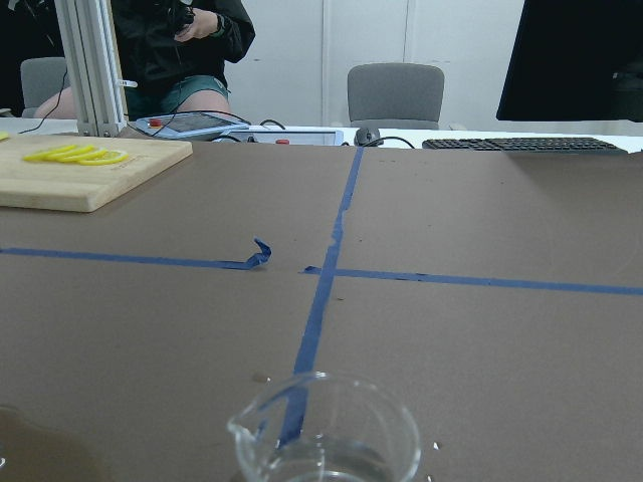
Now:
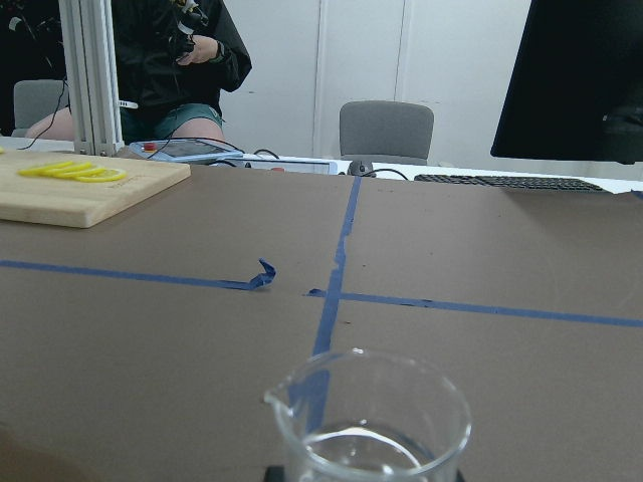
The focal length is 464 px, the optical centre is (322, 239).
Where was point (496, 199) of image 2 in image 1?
[500, 165]
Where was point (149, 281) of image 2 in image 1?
[149, 264]
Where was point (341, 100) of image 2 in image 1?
[348, 64]
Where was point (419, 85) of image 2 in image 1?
[429, 45]
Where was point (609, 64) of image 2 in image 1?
[619, 18]
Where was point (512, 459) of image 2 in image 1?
[492, 430]
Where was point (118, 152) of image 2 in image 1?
[120, 131]
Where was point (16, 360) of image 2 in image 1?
[23, 346]
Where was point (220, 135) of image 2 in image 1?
[226, 106]
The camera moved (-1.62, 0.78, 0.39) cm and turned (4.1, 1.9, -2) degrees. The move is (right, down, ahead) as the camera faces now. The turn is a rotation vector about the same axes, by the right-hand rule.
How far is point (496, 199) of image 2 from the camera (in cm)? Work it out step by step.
In image 1: (500, 165)
Lens distortion: small
Without the rotation = (500, 165) rotated by (-4.1, -1.9, 2) degrees = (483, 205)
Parallax in x = 483 − 496 = -13 px
Pixels from centre = 483 − 322 = 161 px
Depth = (focal length × move right − pixels from centre × move ahead) ÷ parallax = (464 × (-1.62) − 161 × 0.39) ÷ (-13) = (-751.68 − 62.79) ÷ (-13) = -814.47 ÷ (-13) = 62.7 cm
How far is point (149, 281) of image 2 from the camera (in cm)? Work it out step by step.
In image 1: (149, 264)
Lens distortion: small
Without the rotation = (149, 264) rotated by (-4.1, -1.9, 2) degrees = (129, 292)
Parallax in x = 129 − 149 = -20 px
Pixels from centre = 129 − 322 = -193 px
Depth = (focal length × move right − pixels from centre × move ahead) ÷ parallax = (464 × (-1.62) − (-193) × 0.39) ÷ (-20) = (-751.68 − (-75.27)) ÷ (-20) = -676.41 ÷ (-20) = 33.8 cm
